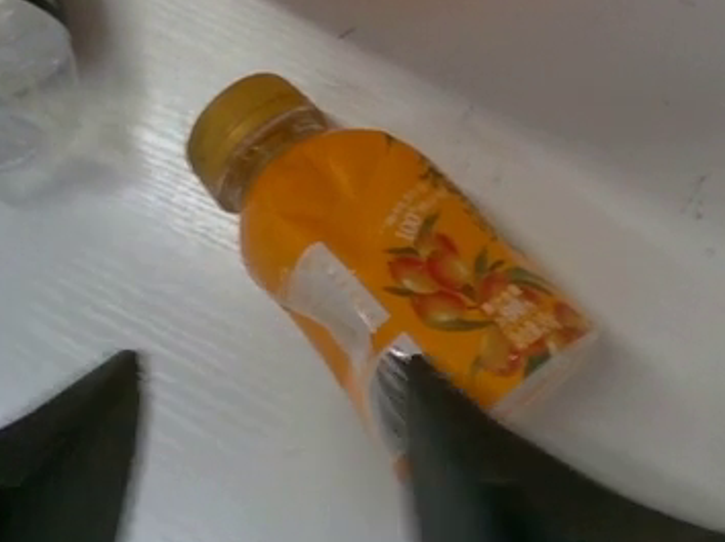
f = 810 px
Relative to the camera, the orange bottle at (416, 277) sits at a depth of 18.7 cm.
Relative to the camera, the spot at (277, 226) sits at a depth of 20.2 cm.
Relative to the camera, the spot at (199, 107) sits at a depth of 26.0 cm.
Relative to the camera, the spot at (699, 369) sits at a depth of 23.8 cm.
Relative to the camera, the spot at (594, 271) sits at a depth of 24.3 cm.
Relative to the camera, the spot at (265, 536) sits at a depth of 24.8 cm.
